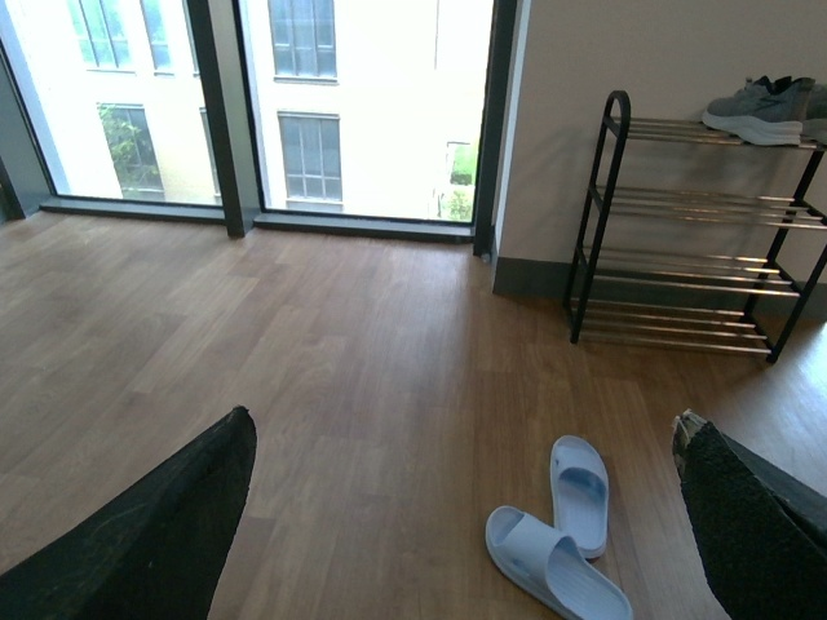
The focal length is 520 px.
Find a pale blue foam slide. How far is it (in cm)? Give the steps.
Pixel: (578, 470)
Endpoints: (552, 497), (607, 497)
Size in the image = 607 − 552 = 55 px
True size ≈ 8.4 cm
Depth = focal length × true size / size in the image = 520 × 8.4 / 55 = 79.4 cm
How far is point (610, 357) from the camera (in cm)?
109.7
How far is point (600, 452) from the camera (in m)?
0.87
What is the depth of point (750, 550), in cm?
7.8
